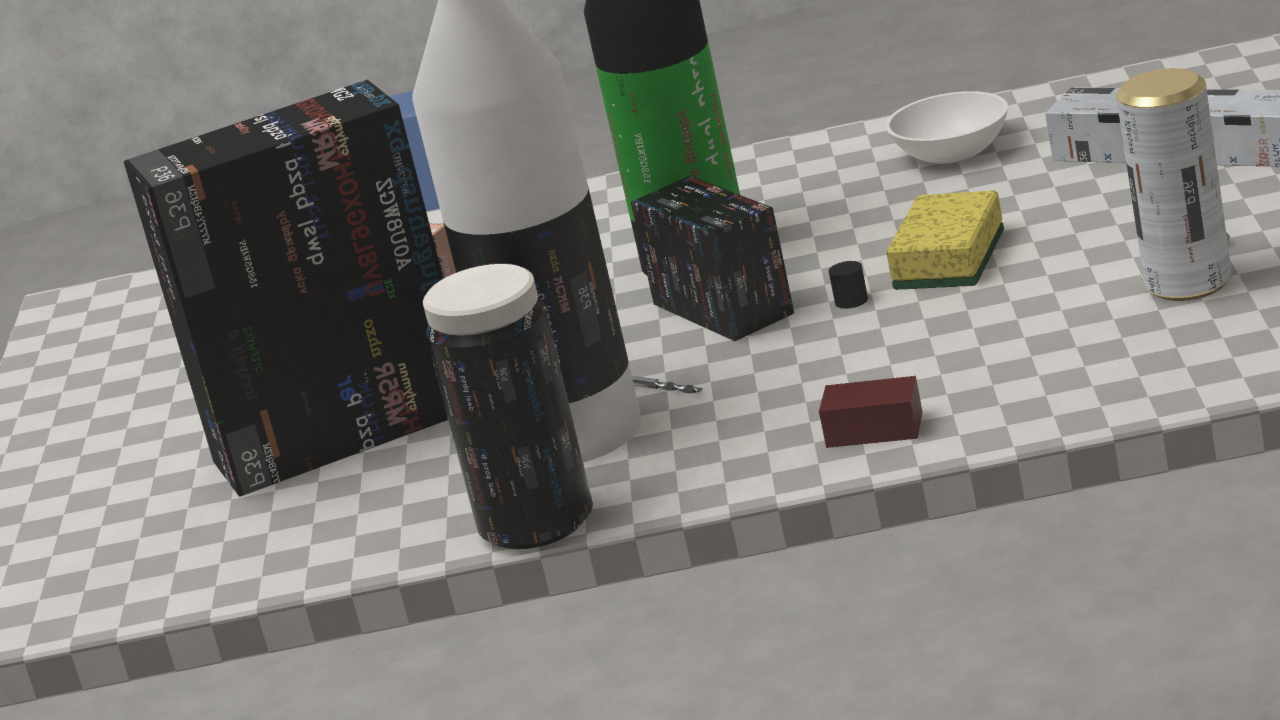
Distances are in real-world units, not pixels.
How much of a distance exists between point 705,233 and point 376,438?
0.794 ft

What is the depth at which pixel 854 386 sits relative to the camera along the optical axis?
5.840 feet

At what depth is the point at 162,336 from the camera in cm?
213.2

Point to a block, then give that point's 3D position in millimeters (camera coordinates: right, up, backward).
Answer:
[871, 411], at (134, -30, -1754)

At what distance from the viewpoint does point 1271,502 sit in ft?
9.870

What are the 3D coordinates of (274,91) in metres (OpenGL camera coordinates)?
(-0.542, 0.398, -4.509)

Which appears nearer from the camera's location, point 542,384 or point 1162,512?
point 542,384

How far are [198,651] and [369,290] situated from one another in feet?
0.839

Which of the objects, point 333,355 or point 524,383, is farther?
point 333,355

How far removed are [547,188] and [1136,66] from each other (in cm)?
63.1

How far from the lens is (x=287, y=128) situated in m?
1.829

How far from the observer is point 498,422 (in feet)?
5.555

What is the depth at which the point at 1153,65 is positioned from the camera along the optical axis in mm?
2208

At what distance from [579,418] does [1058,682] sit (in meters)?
1.104

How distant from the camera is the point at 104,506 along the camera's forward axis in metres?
1.901

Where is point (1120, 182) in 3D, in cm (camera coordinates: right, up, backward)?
(32.1, 11.9, -202.9)

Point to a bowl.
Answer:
(948, 126)

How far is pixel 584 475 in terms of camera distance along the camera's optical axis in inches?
68.55

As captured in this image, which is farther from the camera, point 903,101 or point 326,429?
point 903,101
